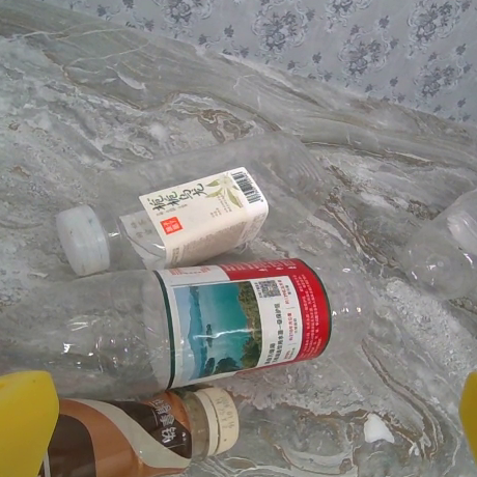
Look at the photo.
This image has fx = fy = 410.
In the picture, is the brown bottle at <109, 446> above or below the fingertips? below
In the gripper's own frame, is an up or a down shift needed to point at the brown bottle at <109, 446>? down
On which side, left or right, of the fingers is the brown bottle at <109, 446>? left
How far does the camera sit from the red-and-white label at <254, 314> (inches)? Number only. 8.2
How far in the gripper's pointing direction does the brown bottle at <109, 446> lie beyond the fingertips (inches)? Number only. 1.7
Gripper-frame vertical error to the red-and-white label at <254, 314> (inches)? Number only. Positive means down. 2.0
